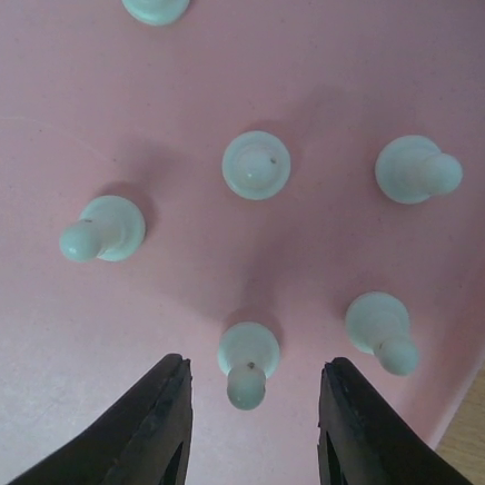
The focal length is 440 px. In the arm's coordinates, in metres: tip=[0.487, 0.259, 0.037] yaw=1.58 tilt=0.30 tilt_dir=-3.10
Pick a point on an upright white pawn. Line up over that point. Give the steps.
Upright white pawn: at (248, 363)
Spot straight below the gripper: (260, 378)
Offset right in the image ≈ -0.003 m
Offset up in the image ≈ 0.000 m
Image right, in the arm's axes = (cos(yaw), sin(yaw)) = (cos(1.58), sin(1.58)) = (-0.009, 1.000)
Image up, in the arm's axes = (-sin(yaw), cos(yaw)) = (-1.000, -0.009)
Move = offset right × image right + offset up × image up = -0.003 × (-0.009, 1.000) + 0.000 × (-1.000, -0.009) = (0.000, -0.003) m
Target = tip + move = (0.487, 0.259) + (0.000, -0.003) = (0.487, 0.256) m
Distance to move = √(0.000² + (-0.003)²) = 0.003 m
Already lined up (within 0.02 m)? 0.003 < 0.02, so yes
